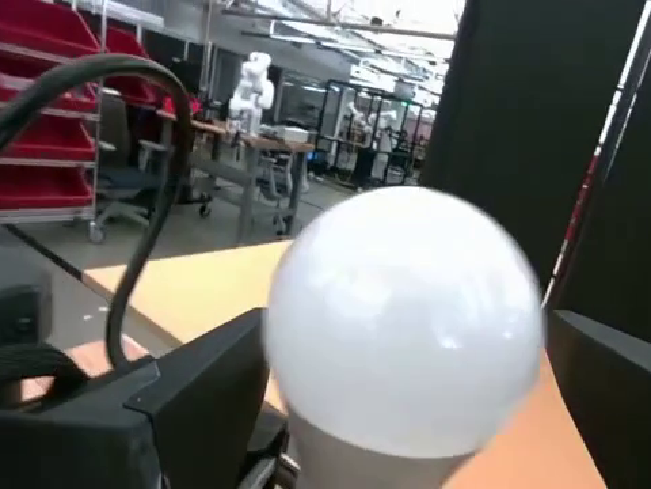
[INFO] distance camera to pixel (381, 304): 0.089 m
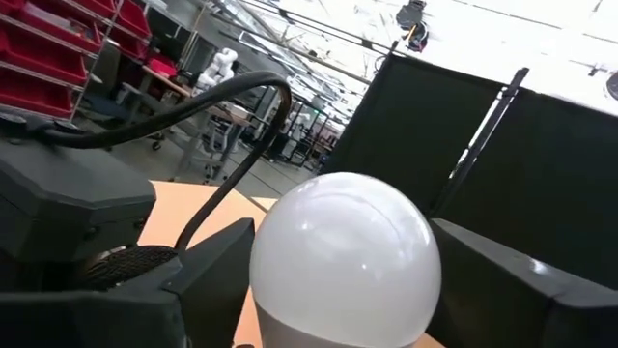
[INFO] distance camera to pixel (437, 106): 1.183 m
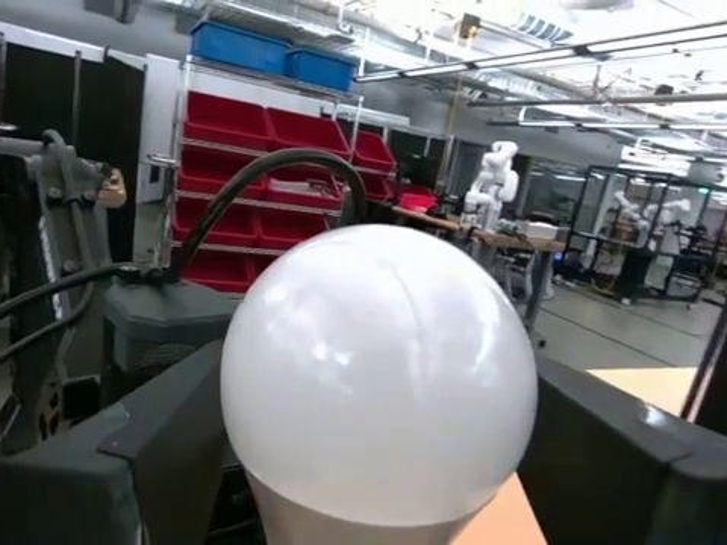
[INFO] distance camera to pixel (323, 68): 3.297 m
